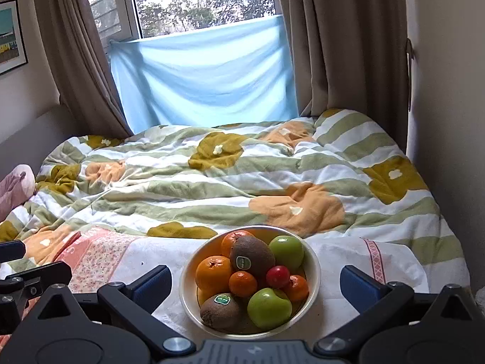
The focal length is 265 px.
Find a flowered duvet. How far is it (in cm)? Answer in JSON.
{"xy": [243, 179], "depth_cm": 91.7}
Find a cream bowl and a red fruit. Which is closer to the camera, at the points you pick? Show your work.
Cream bowl: pixel (312, 260), depth ≈ 36.3 cm
Red fruit: pixel (278, 276), depth ≈ 32.3 cm
Depths: 32.3 < 36.3
Answer: red fruit
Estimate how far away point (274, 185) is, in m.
0.87
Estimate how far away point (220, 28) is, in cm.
124.6
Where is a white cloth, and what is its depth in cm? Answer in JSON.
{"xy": [342, 253], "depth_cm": 40.1}
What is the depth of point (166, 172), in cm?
105.7
